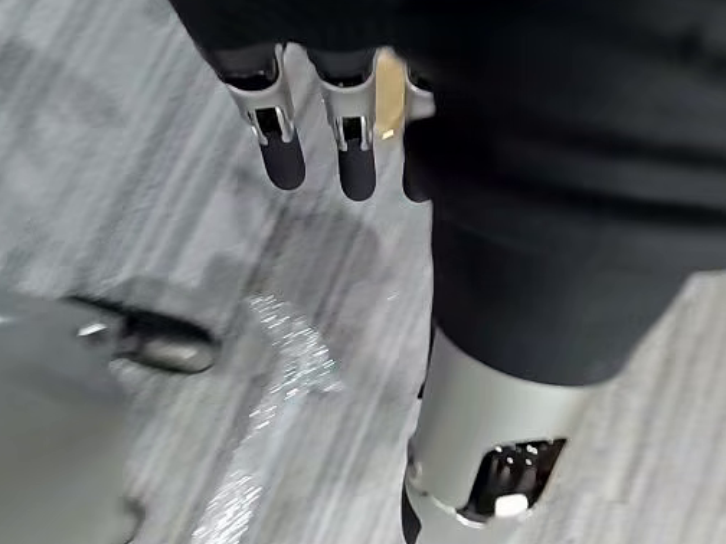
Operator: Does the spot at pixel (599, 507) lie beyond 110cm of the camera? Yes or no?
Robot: no
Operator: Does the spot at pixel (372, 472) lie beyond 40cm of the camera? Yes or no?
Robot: yes
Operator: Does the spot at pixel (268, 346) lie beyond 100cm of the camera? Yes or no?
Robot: no
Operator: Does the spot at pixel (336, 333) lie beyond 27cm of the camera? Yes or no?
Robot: yes
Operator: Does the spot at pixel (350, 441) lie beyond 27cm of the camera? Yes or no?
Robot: yes
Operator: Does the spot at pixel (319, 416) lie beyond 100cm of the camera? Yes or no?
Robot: no
